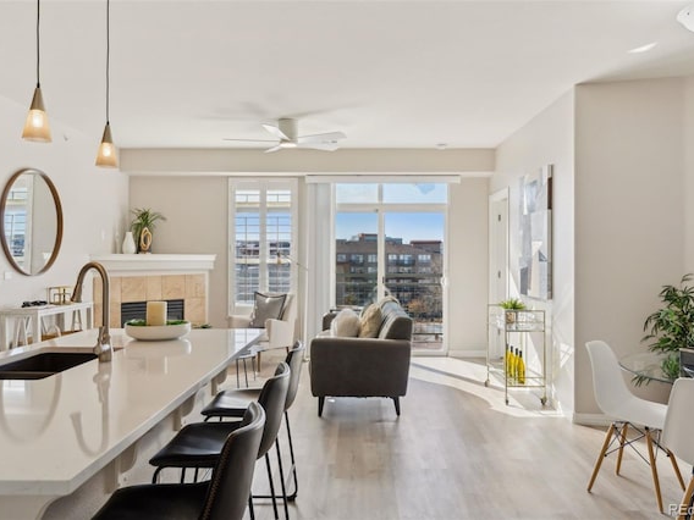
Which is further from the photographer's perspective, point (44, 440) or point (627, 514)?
point (627, 514)

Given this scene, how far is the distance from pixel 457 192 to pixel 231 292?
10.9 feet

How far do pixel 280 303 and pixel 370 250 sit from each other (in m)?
1.56

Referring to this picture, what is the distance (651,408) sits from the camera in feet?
9.79

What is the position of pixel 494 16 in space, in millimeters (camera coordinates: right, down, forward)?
(845, -1398, 3065)

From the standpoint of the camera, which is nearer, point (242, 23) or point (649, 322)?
point (242, 23)

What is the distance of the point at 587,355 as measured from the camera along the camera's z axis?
422cm

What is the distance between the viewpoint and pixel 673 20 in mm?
3098

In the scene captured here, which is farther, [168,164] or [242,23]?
[168,164]

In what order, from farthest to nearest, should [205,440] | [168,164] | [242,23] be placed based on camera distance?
[168,164] > [242,23] > [205,440]

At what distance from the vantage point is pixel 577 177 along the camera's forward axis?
4209 millimetres

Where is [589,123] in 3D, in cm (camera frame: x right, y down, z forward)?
(193, -108, 423)

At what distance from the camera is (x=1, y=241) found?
455 centimetres

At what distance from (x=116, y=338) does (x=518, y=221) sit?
4.34 meters

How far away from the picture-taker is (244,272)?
721 cm

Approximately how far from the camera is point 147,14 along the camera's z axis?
3.07 m

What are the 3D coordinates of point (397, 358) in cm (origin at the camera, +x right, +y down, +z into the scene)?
(41, 80, 438)

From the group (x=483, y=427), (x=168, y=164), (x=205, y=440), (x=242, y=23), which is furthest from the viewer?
(x=168, y=164)

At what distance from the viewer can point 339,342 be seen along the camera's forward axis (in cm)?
440

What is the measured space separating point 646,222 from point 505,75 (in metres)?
1.60

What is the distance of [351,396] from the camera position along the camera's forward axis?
4.42 meters

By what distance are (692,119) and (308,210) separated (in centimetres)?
439

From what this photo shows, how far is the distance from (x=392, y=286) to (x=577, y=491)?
4516mm
